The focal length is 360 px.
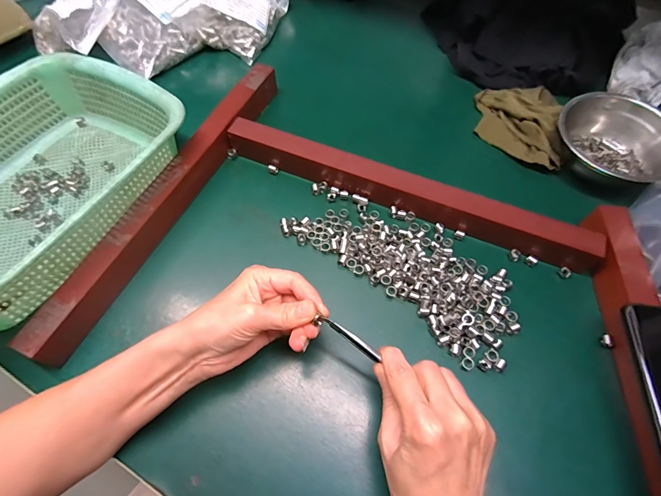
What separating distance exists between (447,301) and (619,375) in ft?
0.50

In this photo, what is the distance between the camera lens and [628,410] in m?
0.29

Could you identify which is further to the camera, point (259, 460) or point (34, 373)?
point (34, 373)

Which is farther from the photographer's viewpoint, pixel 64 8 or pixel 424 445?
pixel 64 8

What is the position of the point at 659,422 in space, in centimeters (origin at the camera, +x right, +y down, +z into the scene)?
(22.8, 12.1, 25.0)

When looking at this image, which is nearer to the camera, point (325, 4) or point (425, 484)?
point (425, 484)

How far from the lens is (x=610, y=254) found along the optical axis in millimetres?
332

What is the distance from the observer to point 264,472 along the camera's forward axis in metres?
0.28

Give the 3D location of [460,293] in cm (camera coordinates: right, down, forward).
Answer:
(12.2, 4.3, 33.9)

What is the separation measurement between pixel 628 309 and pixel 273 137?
367 mm

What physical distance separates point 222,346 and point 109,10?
20.65 inches

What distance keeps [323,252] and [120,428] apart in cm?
22.3

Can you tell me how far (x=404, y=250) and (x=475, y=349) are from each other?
0.11m

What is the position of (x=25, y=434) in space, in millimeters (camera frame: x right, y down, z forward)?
(-210, 129, 249)

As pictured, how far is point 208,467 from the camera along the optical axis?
0.922 feet

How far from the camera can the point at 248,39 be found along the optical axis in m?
0.53

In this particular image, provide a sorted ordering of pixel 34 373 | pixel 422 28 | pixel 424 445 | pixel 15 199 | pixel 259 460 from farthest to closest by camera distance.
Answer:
pixel 422 28
pixel 15 199
pixel 34 373
pixel 259 460
pixel 424 445

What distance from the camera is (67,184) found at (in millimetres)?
410

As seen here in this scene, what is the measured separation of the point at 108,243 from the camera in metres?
0.34

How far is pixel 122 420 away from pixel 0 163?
0.35m

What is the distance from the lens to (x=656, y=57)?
1.438 ft

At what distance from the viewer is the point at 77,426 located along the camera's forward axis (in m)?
0.25

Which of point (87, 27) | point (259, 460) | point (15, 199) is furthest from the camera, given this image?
point (87, 27)
